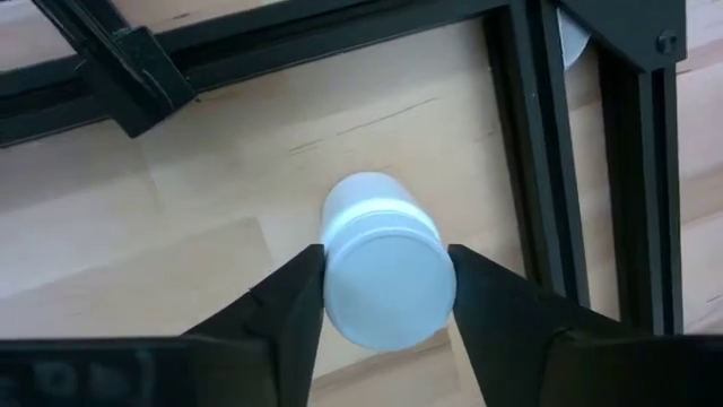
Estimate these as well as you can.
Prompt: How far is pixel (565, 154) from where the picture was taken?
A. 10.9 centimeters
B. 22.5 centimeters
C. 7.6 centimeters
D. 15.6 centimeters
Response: D

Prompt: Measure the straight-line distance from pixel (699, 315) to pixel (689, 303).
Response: 1.4 centimeters

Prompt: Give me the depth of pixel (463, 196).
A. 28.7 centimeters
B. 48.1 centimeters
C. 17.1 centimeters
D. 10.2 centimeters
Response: C

